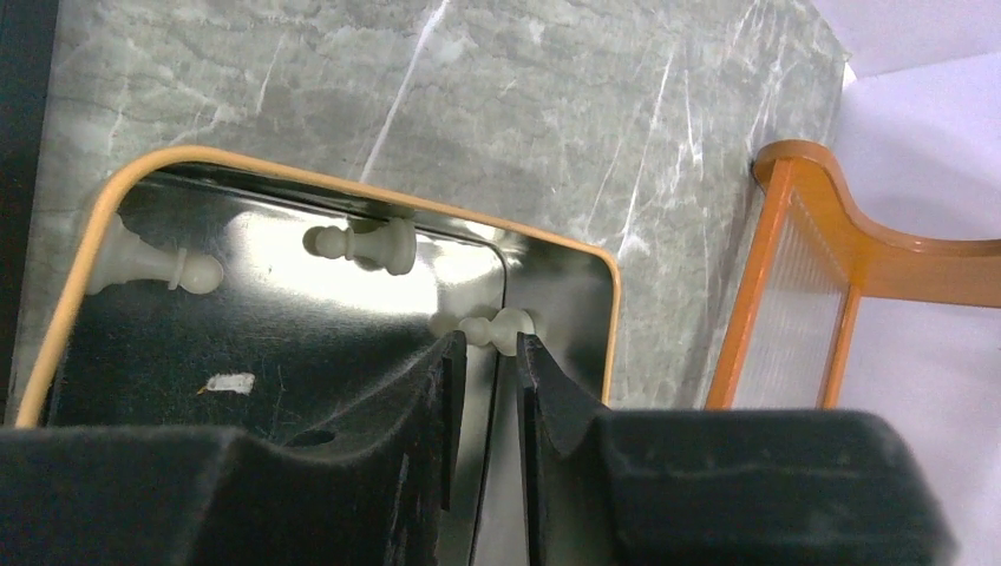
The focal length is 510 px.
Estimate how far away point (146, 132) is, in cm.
10.9
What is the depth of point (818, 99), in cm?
36.9
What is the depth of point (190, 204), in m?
0.113
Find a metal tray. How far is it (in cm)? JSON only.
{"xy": [311, 321], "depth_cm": 13.3}
